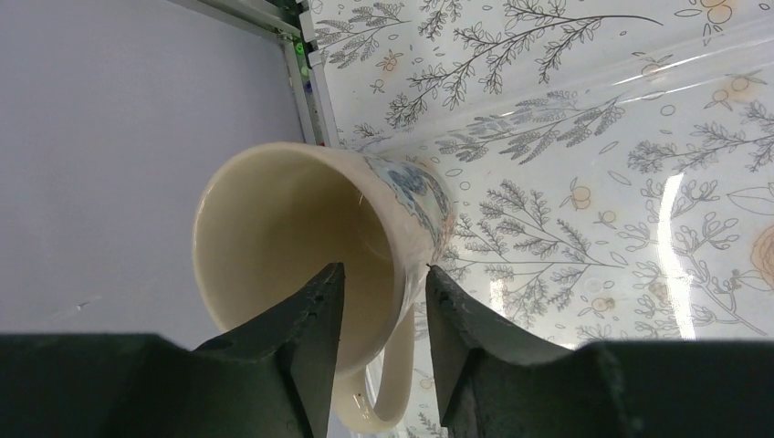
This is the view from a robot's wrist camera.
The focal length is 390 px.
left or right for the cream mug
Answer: left
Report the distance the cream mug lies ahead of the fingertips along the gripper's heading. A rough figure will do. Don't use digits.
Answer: two centimetres
